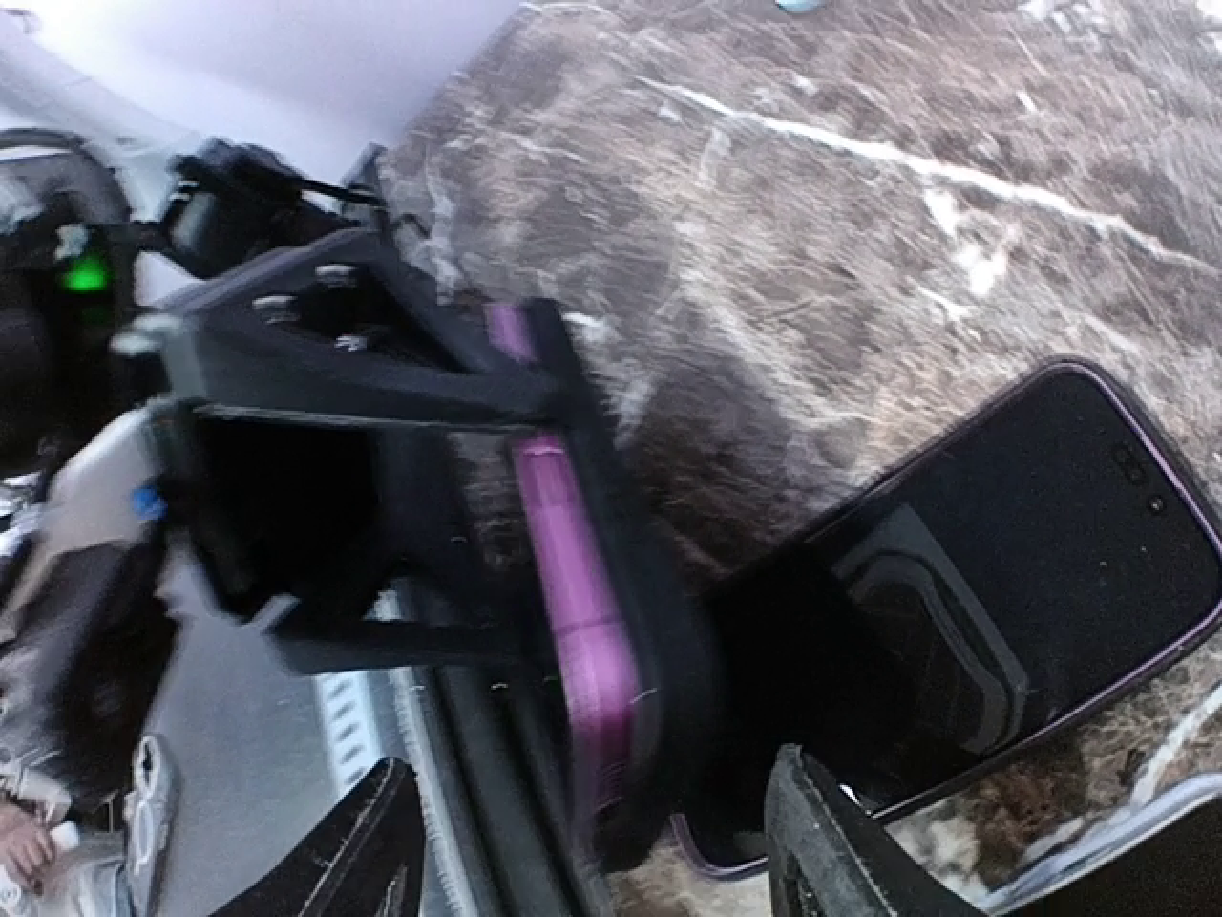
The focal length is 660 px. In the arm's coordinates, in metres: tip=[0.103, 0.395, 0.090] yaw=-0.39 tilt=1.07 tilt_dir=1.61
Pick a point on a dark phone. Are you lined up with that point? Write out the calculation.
Dark phone: pixel (1007, 583)
Going straight down, the gripper lands at: (596, 792)
Error right in the image ≈ 0.063 m
Error up in the image ≈ 0.036 m
Image right, in the arm's axes = (cos(yaw), sin(yaw)) = (cos(-0.39), sin(-0.39)) = (0.925, -0.380)
Image up, in the arm's axes = (-sin(yaw), cos(yaw)) = (0.380, 0.925)
Move = error right × image right + error up × image up = 0.063 × (0.925, -0.380) + 0.036 × (0.380, 0.925) = (0.072, 0.009) m
Target = tip + move = (0.103, 0.395) + (0.072, 0.009) = (0.175, 0.404) m
Distance to move = √(0.072² + 0.009²) = 0.073 m
Lined up (within 0.02 m)? 0.073 ≥ 0.02, so no
